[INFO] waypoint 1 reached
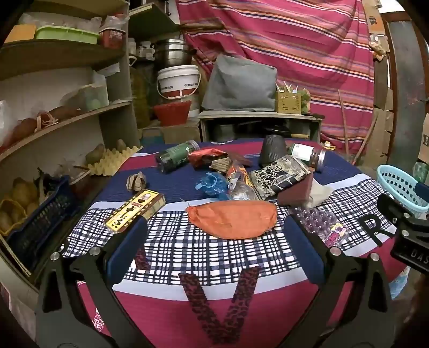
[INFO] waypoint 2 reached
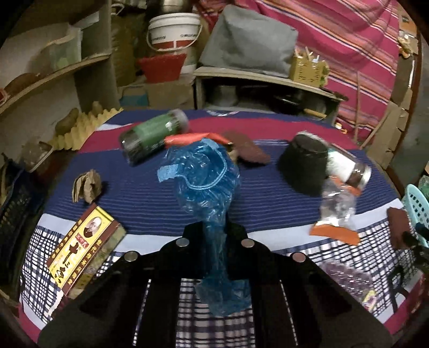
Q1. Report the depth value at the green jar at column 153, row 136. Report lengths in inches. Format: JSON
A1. {"value_in": 10.2}

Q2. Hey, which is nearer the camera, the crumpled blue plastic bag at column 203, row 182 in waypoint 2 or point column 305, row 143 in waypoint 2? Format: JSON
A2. {"value": "crumpled blue plastic bag at column 203, row 182 in waypoint 2"}

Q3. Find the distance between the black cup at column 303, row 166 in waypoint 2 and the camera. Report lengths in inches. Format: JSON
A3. {"value_in": 7.8}

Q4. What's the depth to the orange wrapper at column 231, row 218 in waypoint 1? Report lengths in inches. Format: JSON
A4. {"value_in": 9.7}

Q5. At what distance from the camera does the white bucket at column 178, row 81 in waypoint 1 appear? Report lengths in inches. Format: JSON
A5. {"value_in": 37.3}

